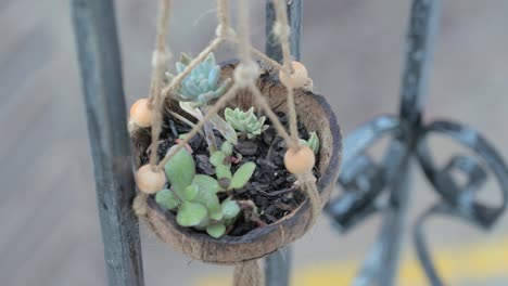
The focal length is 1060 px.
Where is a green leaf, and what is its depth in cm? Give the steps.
Pixel: (180, 170)
Opposite edges: (179, 194), (181, 148)
Size in pixels = sqrt((181 - 179)^2 + (194 - 148)^2) = 46 px
Real size ≈ 2.6 cm
Depth = focal length * real size / size in pixels = 1060 * 2.6 / 46 = 59.9 cm
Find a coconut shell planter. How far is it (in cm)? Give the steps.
Pixel: (238, 167)
Opposite edges: (164, 241), (307, 91)
Size in pixels = sqrt((307 - 164)^2 + (241 - 91)^2) = 207 px
Real size ≈ 12.0 cm
Depth = focal length * real size / size in pixels = 1060 * 12.0 / 207 = 61.4 cm
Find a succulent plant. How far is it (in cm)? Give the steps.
Pixel: (203, 191)
Opposite edges: (160, 205), (253, 171)
Size in pixels = sqrt((253 - 160)^2 + (205 - 171)^2) = 99 px
Real size ≈ 5.5 cm
Depth = focal length * real size / size in pixels = 1060 * 5.5 / 99 = 58.9 cm
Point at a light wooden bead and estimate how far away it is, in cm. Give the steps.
Pixel: (150, 180)
Opposite edges: (136, 174), (164, 184)
Size in pixels = sqrt((164 - 136)^2 + (184 - 174)^2) = 30 px
Real size ≈ 1.6 cm
Depth = focal length * real size / size in pixels = 1060 * 1.6 / 30 = 56.5 cm
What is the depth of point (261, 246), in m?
0.57
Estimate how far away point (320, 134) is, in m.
0.64
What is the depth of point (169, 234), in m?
0.58
